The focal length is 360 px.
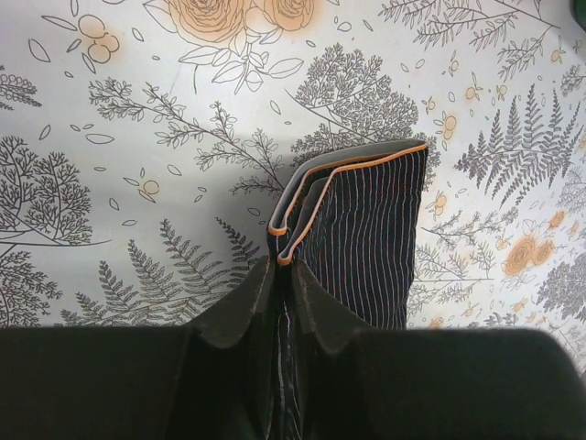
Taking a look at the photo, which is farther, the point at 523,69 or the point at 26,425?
the point at 523,69

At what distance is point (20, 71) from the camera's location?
141 millimetres

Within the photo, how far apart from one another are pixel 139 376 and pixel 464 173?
0.29 m

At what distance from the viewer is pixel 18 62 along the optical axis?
13.9cm

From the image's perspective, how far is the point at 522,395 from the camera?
3.0cm

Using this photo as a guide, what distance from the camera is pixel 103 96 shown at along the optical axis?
0.16 meters

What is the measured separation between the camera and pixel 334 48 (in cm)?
19.3

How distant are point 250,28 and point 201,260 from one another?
12.4 centimetres

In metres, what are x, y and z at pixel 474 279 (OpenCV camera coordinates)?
(0.180, 0.053, 0.340)

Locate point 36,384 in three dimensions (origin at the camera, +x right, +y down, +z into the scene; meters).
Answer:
(-0.022, 0.014, 0.031)

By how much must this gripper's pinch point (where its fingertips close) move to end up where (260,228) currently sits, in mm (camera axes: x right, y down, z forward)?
(-14, -15, 67)

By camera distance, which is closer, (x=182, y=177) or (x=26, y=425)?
(x=26, y=425)

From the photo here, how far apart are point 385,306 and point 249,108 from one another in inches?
6.33

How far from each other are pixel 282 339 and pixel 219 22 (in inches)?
5.96

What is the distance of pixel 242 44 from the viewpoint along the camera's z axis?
0.17 m

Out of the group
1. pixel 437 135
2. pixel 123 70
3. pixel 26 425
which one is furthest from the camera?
pixel 437 135

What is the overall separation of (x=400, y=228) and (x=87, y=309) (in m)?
0.19

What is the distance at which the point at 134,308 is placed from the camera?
20.1cm

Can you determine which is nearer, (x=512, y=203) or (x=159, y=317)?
(x=159, y=317)

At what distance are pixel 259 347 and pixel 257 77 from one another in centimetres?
14.1

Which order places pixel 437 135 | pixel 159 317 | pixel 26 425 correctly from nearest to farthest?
pixel 26 425
pixel 159 317
pixel 437 135

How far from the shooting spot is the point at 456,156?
0.870ft

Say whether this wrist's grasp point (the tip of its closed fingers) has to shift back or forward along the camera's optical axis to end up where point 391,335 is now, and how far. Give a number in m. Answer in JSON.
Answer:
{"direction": "back", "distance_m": 0.116}

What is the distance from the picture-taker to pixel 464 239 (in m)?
0.31

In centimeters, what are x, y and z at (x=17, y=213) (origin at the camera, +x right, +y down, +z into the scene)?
(-12.0, -0.5, 15.9)

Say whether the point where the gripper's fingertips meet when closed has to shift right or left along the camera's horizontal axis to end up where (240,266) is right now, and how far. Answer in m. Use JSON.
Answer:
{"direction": "left", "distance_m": 0.026}

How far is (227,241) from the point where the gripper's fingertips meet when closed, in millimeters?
69
